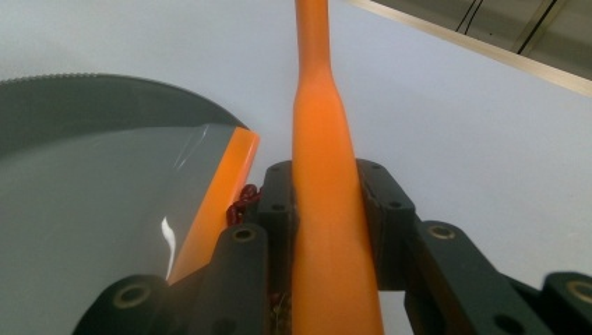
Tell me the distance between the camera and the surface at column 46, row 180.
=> I'd estimate 16.4 cm.
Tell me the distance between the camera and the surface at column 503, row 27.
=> I'd estimate 115.5 cm.
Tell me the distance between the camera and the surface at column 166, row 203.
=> I'd estimate 16.1 cm.
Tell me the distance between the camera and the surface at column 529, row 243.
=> I'd estimate 16.7 cm.
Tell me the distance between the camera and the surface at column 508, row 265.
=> I'd estimate 15.6 cm.
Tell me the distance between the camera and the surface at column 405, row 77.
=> I'd estimate 27.8 cm.
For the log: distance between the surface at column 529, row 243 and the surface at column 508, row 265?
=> About 2.4 cm apart.
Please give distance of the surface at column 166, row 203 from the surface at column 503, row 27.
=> Roughly 143.5 cm.
